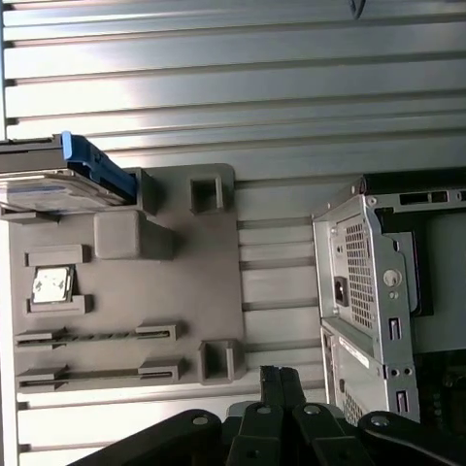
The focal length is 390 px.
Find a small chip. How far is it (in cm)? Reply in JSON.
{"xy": [51, 281], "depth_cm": 35.5}
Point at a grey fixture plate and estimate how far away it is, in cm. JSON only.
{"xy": [191, 290], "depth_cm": 36.5}
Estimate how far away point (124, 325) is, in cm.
36.2
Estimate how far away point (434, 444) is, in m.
0.096
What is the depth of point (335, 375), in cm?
31.2
